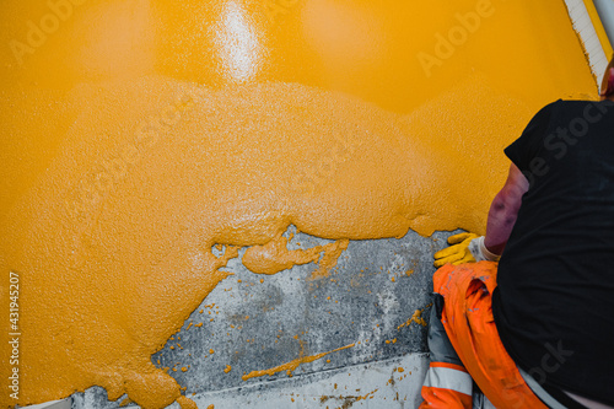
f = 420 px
### Looking at the picture, what's the actual width of the work glove at (464, 251)?
0.09m

### distance from camera to the work glove at (464, 251)?
1.29m

